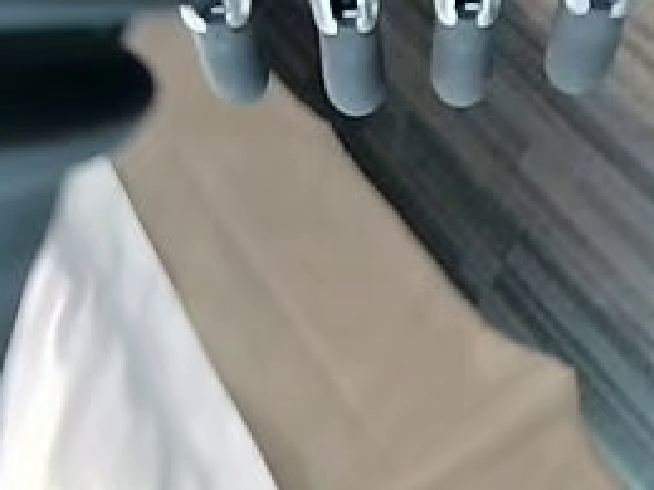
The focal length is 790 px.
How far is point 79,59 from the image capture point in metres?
0.07

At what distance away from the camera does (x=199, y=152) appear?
56.3 centimetres

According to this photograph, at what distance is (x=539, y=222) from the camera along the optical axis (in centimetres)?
78.9

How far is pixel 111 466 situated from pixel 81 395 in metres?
0.04

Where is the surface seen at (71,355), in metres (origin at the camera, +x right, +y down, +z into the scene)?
(-0.140, 0.061, 0.450)

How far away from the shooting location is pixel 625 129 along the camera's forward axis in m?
0.69

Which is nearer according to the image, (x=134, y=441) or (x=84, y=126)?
(x=84, y=126)

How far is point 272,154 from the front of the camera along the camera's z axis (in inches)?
22.69

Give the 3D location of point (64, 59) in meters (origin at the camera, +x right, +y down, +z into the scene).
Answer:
(-0.022, -0.016, 0.068)

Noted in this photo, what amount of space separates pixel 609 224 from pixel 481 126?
0.17 m

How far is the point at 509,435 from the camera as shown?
49.3 centimetres

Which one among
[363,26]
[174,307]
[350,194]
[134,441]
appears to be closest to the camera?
[363,26]

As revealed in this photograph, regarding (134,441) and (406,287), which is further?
(406,287)

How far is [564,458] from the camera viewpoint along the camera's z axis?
0.49 metres

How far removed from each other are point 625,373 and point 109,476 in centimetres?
52.8

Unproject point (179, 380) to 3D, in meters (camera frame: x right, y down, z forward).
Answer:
(-0.083, 0.077, 0.459)

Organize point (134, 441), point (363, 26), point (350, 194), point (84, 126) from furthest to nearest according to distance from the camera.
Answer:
point (350, 194) → point (134, 441) → point (363, 26) → point (84, 126)

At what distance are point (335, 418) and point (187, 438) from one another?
0.09 meters

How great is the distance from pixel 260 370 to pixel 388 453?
9.1 cm

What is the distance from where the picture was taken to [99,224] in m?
0.51

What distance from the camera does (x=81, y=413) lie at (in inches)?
17.08

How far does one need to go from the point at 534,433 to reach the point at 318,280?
169 mm

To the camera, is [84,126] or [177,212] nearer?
[84,126]
